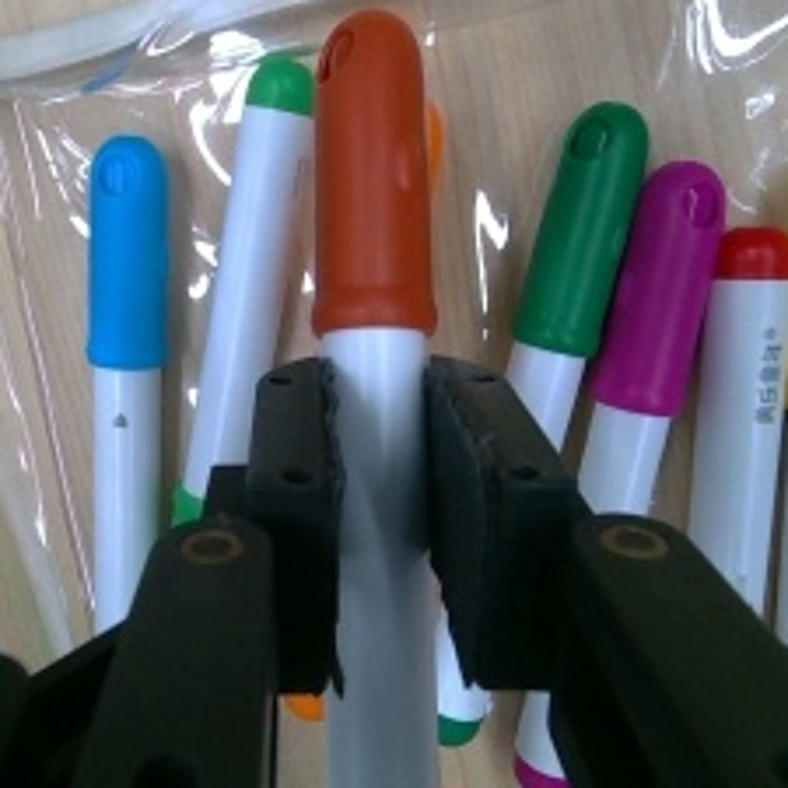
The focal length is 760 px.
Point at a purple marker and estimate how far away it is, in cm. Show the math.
Position in the image: (660, 302)
Opposite edges: (608, 328), (693, 347)
Size in pixels = sqrt((693 - 608)^2 + (347 - 328)^2) = 87 px
Physical size ≈ 1.6 cm
Depth = focal length * physical size / size in pixels = 760 * 1.6 / 87 = 14.0 cm
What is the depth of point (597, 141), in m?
0.14
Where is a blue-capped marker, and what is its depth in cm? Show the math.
Position in the image: (127, 173)
Opposite edges: (96, 383), (159, 383)
Size in pixels = 159 - 96 = 63 px
Physical size ≈ 1.3 cm
Depth = focal length * physical size / size in pixels = 760 * 1.3 / 63 = 15.7 cm
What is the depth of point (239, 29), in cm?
15.4
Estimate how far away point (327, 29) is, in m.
0.15
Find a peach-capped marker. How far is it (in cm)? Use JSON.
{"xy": [376, 299], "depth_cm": 12.0}
